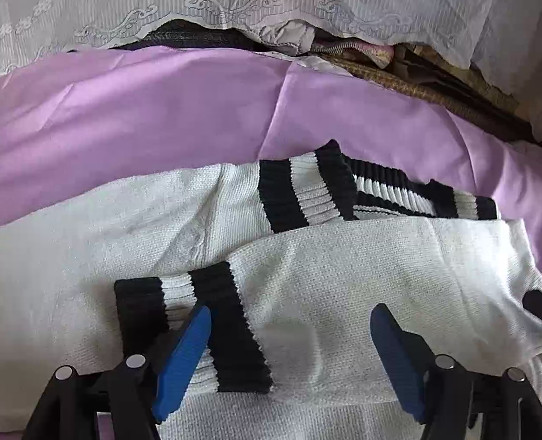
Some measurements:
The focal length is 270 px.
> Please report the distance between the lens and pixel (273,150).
About 8.9 in.
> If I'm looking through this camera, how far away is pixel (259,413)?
That's 3.4 in.
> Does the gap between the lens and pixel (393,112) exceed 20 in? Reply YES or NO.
NO
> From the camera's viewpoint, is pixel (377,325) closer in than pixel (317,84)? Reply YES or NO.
YES
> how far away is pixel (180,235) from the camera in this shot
Around 5.7 in.
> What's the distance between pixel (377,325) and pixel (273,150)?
The distance is about 6.7 in.
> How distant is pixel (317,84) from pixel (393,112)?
Somewhere around 3.9 in.
